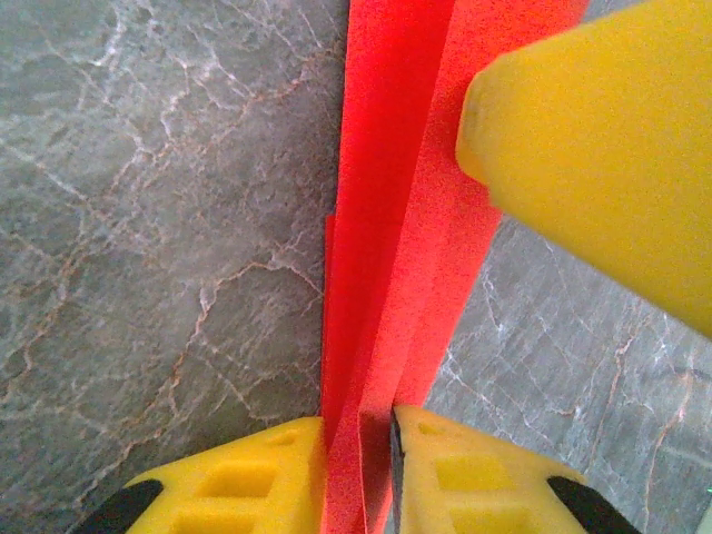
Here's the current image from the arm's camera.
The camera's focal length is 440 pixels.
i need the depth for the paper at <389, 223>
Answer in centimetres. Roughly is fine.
9 cm
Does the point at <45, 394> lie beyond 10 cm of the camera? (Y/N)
N
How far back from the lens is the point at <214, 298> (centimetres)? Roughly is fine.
8 cm
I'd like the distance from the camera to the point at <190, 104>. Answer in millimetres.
76 mm
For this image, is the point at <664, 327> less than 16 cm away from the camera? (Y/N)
N
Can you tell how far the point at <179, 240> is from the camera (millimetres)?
76 mm
